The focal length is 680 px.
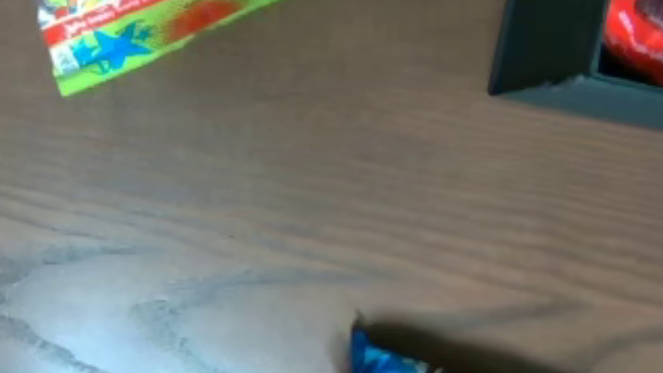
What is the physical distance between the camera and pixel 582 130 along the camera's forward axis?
1.189ft

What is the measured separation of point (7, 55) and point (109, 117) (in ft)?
0.187

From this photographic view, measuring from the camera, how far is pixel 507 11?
34.7cm

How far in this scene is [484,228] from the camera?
35.4 centimetres

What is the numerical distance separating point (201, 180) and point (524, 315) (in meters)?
0.176

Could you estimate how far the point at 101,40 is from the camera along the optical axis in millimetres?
292

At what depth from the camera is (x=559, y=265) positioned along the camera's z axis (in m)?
0.363

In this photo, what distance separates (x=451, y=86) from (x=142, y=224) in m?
0.165

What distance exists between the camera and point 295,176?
13.13 inches

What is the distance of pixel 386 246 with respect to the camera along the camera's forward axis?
0.345m

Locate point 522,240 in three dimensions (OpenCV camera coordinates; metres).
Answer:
(0.092, 0.027, 0.359)

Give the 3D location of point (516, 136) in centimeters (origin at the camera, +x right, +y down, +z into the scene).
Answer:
(8.8, -2.4, 35.6)

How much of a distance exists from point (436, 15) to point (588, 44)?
0.093m

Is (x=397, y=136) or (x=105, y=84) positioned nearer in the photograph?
(x=105, y=84)

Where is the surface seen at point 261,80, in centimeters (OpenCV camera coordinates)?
(-3.5, -5.1, 32.8)

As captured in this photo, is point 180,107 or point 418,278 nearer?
point 180,107

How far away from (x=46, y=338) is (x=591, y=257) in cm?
27.4

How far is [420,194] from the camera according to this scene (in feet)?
1.138

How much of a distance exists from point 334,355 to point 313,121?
116 millimetres

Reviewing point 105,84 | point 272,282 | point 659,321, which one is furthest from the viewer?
point 659,321

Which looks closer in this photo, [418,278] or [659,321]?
[418,278]

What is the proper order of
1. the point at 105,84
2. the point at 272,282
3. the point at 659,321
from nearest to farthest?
the point at 105,84 → the point at 272,282 → the point at 659,321

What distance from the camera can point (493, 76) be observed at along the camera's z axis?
13.76 inches
